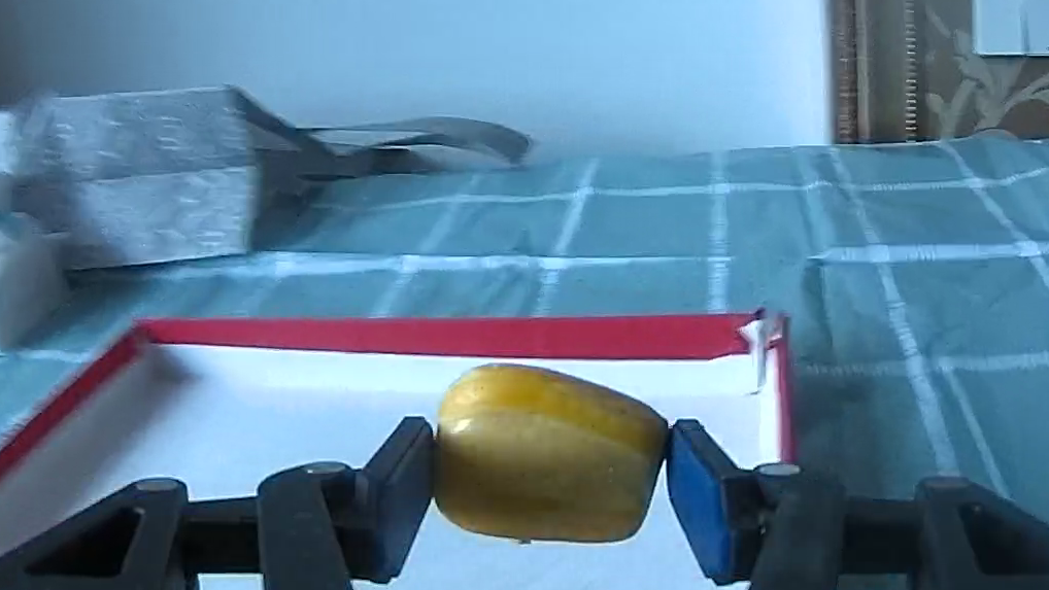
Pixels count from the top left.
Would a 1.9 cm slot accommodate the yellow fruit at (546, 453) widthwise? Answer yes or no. No
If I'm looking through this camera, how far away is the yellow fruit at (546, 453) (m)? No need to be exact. Approx. 0.13 m
